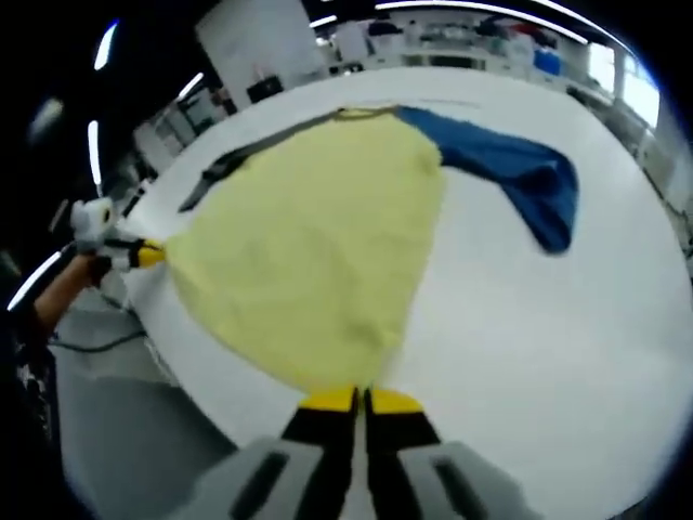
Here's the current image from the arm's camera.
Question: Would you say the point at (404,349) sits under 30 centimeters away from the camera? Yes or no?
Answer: yes

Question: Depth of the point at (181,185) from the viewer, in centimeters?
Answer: approx. 49.8 centimeters

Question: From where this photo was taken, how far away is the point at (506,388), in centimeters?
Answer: approx. 10.1 centimeters

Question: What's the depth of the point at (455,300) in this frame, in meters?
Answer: approx. 0.137 meters

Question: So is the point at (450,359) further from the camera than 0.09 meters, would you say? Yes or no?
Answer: yes

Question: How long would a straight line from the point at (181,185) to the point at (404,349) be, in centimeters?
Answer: approx. 75.4 centimeters

